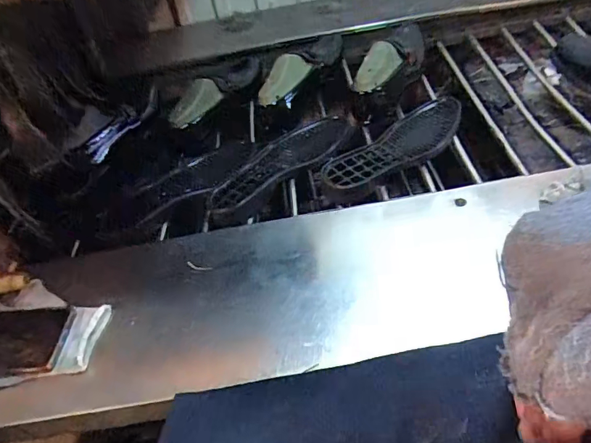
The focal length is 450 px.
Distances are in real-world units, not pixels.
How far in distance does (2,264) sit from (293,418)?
420mm

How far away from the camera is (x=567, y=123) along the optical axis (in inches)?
31.49

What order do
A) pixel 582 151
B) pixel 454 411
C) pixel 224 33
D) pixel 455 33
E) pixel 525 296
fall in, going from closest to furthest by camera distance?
pixel 525 296, pixel 454 411, pixel 582 151, pixel 455 33, pixel 224 33

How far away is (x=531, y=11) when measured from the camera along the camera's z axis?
880mm

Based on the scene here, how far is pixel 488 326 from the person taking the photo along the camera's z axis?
1.852ft

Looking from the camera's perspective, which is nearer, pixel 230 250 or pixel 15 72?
pixel 230 250

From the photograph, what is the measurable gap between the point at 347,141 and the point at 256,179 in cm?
15.4

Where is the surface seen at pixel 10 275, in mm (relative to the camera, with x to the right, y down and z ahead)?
(-353, 67, 556)

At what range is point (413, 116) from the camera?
729mm

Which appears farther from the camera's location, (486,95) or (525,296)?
(486,95)

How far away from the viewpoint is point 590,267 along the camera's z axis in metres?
0.175

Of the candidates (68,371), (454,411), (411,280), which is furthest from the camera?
(411,280)

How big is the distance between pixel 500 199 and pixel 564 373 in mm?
413

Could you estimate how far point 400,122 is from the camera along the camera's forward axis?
2.370 ft

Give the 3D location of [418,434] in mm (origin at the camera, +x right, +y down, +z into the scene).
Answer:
(98, 169, 355)

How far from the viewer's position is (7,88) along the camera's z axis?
601 millimetres

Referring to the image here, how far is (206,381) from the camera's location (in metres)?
0.634

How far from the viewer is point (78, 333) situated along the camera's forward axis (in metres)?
0.499

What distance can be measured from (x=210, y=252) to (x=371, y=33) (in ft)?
1.960

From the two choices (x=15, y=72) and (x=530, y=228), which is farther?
(x=15, y=72)

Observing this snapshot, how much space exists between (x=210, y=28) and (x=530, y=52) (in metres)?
0.682

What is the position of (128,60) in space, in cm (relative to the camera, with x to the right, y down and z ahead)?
(-31.7, -30.6, 85.2)

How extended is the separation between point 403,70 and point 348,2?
343 millimetres
